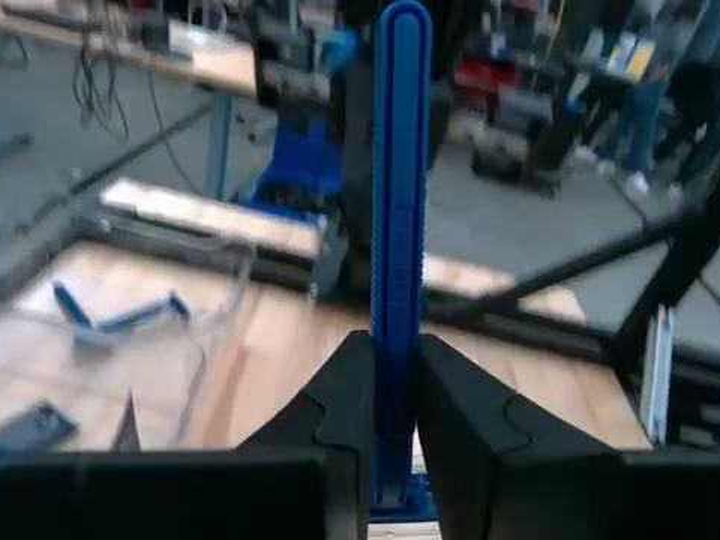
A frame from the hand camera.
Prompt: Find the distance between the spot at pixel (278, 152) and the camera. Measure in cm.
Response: 240.0 cm.

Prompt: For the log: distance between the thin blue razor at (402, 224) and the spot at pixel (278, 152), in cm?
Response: Approximately 241.4 cm.

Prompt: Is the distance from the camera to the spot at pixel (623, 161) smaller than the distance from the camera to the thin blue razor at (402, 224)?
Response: no

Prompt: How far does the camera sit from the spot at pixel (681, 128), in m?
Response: Close to 4.037 m.

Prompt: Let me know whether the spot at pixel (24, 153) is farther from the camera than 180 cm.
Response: yes

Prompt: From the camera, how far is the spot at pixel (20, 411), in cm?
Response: Somewhere near 39.8 cm.

